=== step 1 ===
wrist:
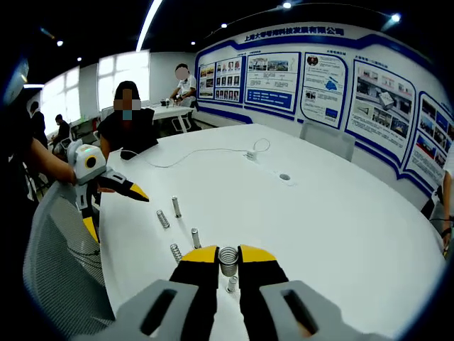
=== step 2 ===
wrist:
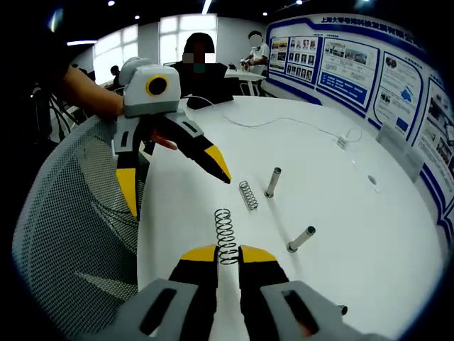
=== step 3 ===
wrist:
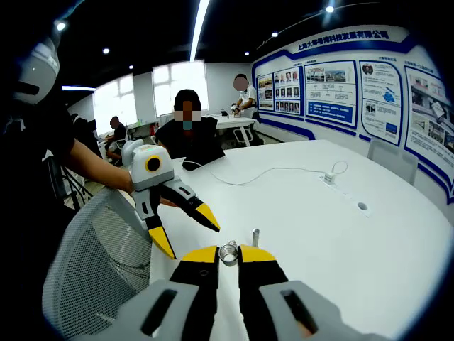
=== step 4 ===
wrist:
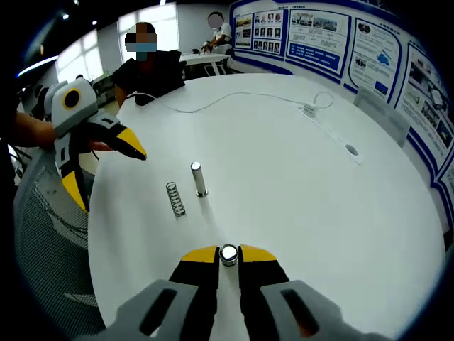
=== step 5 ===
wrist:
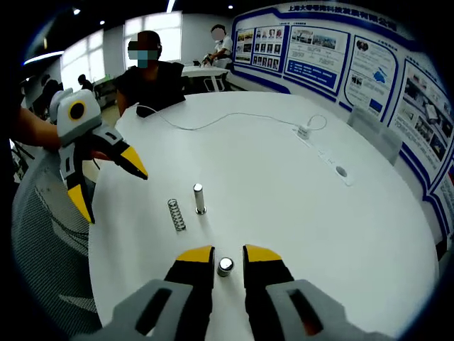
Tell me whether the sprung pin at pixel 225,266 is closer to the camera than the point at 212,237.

Yes

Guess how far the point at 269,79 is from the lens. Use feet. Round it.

~9 feet

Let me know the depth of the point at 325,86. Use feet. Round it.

~5 feet

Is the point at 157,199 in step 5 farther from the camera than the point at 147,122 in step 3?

No

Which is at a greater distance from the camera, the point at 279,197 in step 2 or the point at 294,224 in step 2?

The point at 279,197 in step 2

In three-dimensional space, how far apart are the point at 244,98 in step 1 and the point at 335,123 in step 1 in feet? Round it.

~6 feet

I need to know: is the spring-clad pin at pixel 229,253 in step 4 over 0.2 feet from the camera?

Yes

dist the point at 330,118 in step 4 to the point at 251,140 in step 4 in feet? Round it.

~1 foot

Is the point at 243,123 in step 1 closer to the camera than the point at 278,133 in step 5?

No

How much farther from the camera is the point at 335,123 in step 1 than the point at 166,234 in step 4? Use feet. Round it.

5 feet

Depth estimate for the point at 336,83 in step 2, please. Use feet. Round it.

~5 feet

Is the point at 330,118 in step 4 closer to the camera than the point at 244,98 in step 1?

Yes

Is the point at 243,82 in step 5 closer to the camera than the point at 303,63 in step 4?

No

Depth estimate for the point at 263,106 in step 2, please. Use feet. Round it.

~2 feet

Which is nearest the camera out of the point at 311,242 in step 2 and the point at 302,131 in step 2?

The point at 311,242 in step 2

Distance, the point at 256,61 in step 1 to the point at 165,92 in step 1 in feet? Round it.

~10 feet

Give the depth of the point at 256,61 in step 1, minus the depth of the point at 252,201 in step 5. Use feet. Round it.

6 feet

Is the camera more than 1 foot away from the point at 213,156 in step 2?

No

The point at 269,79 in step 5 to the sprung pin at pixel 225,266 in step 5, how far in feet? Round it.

~11 feet

